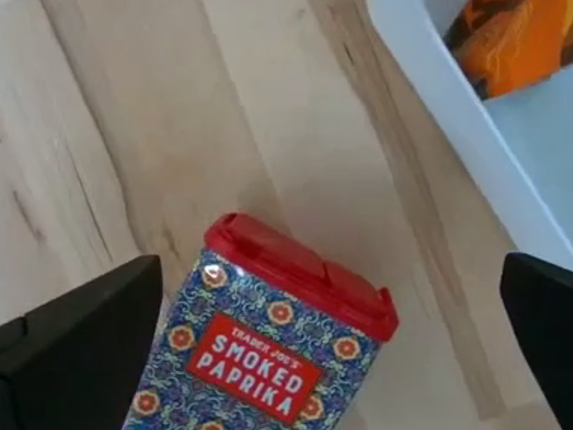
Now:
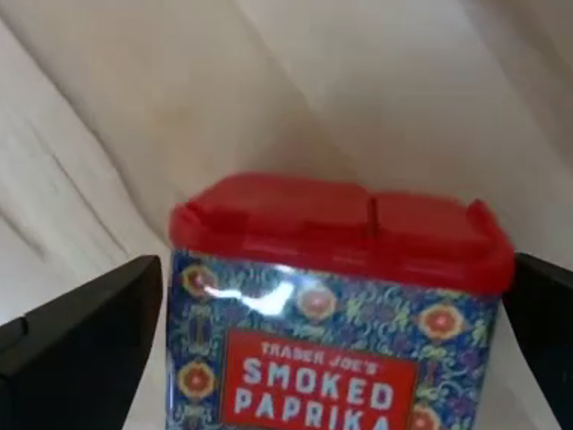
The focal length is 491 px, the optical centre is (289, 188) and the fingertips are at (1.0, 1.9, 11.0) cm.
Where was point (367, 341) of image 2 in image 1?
[299, 347]
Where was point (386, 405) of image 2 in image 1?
[294, 390]
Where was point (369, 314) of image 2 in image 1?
[308, 330]
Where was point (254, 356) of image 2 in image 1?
[224, 334]
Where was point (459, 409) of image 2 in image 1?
[336, 404]
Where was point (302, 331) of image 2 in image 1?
[263, 328]
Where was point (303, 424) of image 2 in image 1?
[238, 388]
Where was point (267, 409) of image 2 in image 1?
[218, 371]
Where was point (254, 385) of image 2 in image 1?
[216, 353]
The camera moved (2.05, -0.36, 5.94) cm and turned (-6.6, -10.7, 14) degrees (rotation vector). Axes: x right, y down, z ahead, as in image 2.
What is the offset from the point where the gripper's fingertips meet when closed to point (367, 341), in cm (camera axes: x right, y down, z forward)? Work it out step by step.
In image 1: (299, 347)
Lens distortion: small
Corrected for the turn = (299, 347) rotated by (6.6, 10.7, -14) degrees = (421, 272)
Shift in y = 272 - 341 = -69 px
Pixels from centre = 272 - 188 = 84 px
Depth = (focal length * move down - pixels from centre * move ahead) / shift = (491 * (-0.36) - 84 * 5.94) / (-69) = (-176.76 - 498.96) / (-69) = -675.72 / (-69) = 9.8 cm
Right of the camera = (x - centre x) * depth / focal length = (367 - 289) * 9.8 / 491 = 1.6 cm
Down from the camera = (y - centre y) * depth / focal length = (341 - 188) * 9.8 / 491 = 3.1 cm
Offset = (right, down, depth) - fingertips = (1.6, 3.1, 9.8) - (1.0, 1.9, 11.0) = (0.6, 1.2, -1.2) cm
If I closed now, would that point be between the fingertips? yes
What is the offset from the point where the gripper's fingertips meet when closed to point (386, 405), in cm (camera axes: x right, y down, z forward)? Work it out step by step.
In image 1: (294, 390)
Lens distortion: small
Corrected for the turn = (294, 390) rotated by (6.6, 10.7, -14) degrees = (426, 313)
Shift in y = 313 - 405 = -92 px
Pixels from centre = 313 - 188 = 125 px
Depth = (focal length * move down - pixels from centre * move ahead) / shift = (491 * (-0.36) - 125 * 5.94) / (-92) = (-176.76 - 742.5) / (-92) = -919.26 / (-92) = 10.0 cm
Right of the camera = (x - centre x) * depth / focal length = (386 - 289) * 10.0 / 491 = 2.0 cm
Down from the camera = (y - centre y) * depth / focal length = (405 - 188) * 10.0 / 491 = 4.4 cm
Offset = (right, down, depth) - fingertips = (2.0, 4.4, 10.0) - (1.0, 1.9, 11.0) = (1.0, 2.5, -1.0) cm
If I closed now, would that point be between the fingertips? no
